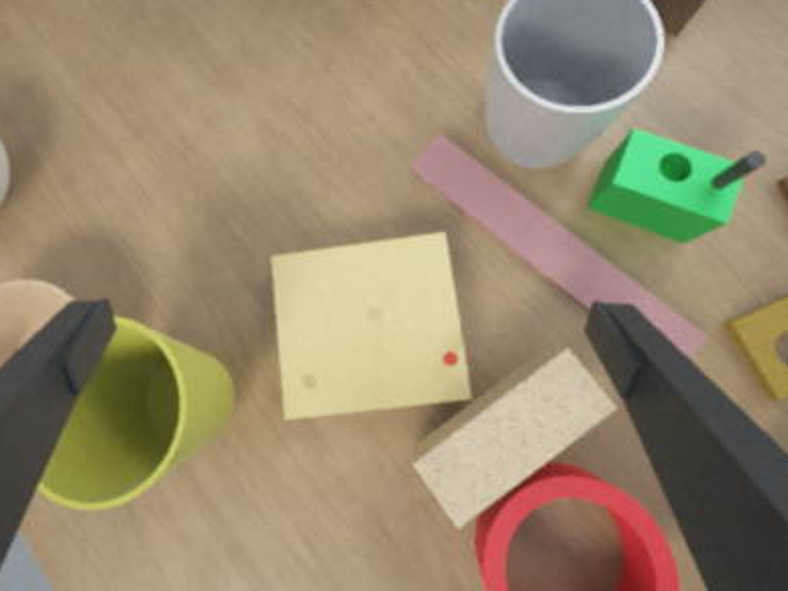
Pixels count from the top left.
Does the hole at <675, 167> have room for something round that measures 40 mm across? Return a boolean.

false

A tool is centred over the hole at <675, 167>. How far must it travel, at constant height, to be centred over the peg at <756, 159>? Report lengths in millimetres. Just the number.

25

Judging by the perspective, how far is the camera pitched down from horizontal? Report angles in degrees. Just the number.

82

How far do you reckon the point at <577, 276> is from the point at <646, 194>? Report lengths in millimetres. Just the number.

68

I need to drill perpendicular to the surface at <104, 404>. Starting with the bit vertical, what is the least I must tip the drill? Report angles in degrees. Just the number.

83

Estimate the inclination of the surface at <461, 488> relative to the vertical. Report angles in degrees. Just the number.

90

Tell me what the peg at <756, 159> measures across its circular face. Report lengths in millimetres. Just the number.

9

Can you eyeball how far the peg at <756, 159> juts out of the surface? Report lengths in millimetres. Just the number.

35

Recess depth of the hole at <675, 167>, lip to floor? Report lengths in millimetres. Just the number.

16

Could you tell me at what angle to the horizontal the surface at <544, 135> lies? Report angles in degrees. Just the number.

88

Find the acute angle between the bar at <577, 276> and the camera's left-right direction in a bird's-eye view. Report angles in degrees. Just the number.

41

